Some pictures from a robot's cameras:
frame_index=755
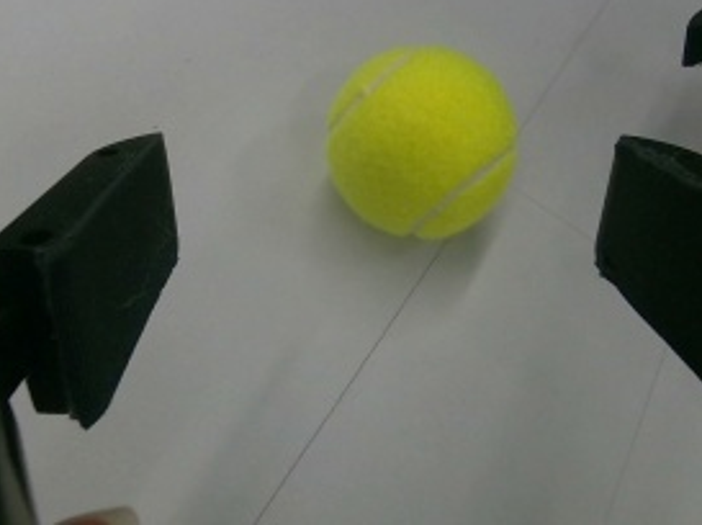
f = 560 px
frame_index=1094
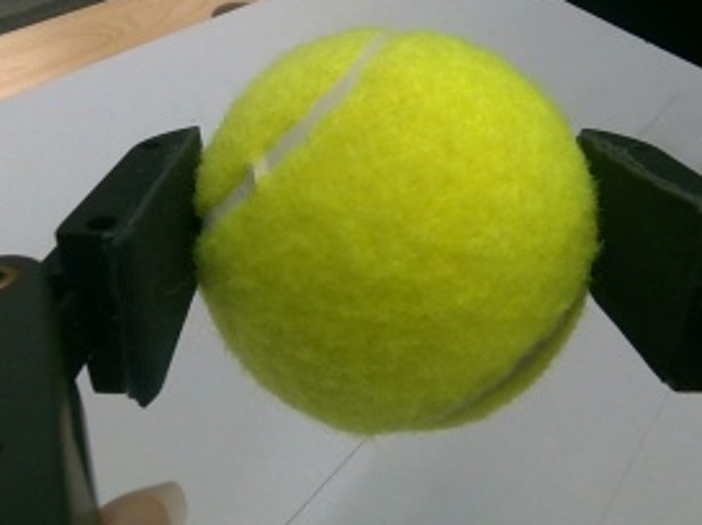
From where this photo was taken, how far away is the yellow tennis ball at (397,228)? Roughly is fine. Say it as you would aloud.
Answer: eight centimetres
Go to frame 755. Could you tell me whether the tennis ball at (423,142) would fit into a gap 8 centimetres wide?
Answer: yes
